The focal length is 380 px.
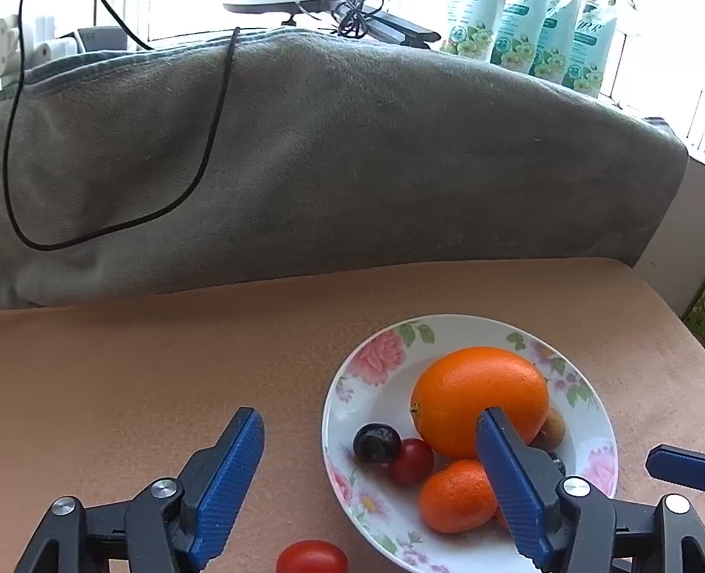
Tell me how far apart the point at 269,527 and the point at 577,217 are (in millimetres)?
376

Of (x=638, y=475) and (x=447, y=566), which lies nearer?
(x=447, y=566)

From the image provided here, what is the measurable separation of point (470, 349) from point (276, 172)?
0.513ft

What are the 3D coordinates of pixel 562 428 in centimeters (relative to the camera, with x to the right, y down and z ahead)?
(12.7, 8.4, 18.8)

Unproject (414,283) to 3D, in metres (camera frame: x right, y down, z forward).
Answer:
(0.051, -0.003, 0.306)

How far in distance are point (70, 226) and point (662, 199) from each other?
1.930 feet

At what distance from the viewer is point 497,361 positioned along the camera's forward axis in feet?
0.583

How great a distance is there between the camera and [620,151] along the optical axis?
281 millimetres

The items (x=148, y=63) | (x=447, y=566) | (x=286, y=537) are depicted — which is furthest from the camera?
(x=148, y=63)

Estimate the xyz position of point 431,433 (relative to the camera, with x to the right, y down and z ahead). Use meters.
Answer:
(0.039, 0.073, 0.173)

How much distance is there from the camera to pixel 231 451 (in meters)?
0.089

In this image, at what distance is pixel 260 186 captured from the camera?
0.227 m

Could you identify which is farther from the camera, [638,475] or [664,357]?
[664,357]

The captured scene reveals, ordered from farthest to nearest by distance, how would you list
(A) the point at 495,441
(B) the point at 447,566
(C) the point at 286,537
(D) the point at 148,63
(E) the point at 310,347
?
1. (E) the point at 310,347
2. (D) the point at 148,63
3. (C) the point at 286,537
4. (B) the point at 447,566
5. (A) the point at 495,441

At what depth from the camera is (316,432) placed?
0.681 feet

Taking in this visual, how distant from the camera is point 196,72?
0.189 m

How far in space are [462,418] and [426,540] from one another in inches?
2.49

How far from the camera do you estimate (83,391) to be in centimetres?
20.4

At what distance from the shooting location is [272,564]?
0.475 ft

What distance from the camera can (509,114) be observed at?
242 millimetres

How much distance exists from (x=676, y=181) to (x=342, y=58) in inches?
16.01

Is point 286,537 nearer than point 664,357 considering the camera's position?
Yes

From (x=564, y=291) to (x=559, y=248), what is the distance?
0.182 feet
